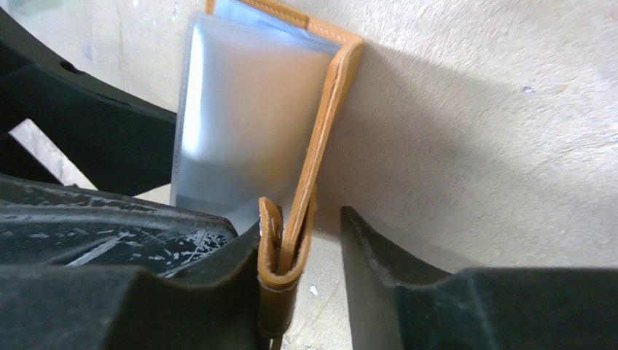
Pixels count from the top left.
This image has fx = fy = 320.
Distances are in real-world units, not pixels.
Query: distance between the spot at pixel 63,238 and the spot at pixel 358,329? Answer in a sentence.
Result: It's about 0.094m.
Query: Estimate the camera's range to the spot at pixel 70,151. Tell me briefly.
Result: Looks like 0.143m.
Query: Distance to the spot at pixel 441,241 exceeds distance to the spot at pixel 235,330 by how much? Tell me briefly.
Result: Around 0.061m deeper.
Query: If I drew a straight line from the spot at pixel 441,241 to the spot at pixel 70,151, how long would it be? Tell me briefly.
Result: Looks like 0.169m.
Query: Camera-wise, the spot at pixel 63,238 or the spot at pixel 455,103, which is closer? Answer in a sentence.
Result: It looks like the spot at pixel 63,238 is nearer.
